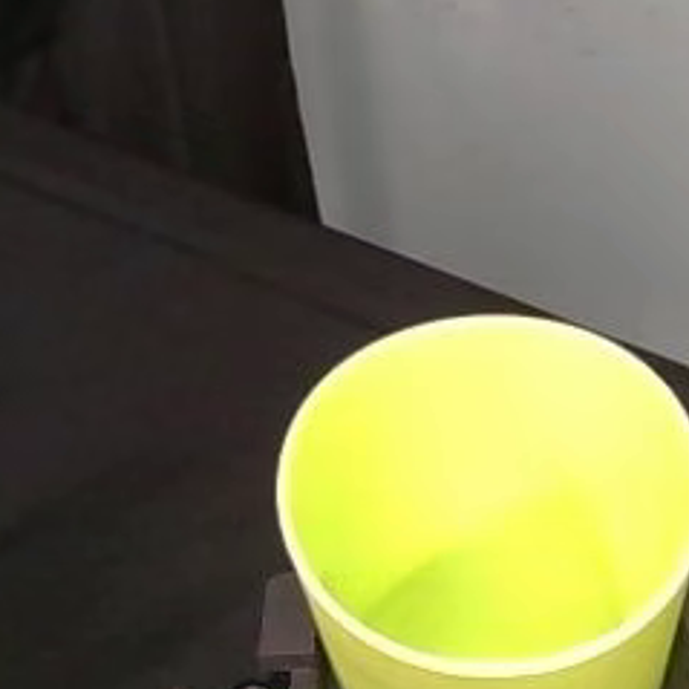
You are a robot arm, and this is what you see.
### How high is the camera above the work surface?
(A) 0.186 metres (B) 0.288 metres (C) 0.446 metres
(B) 0.288 metres

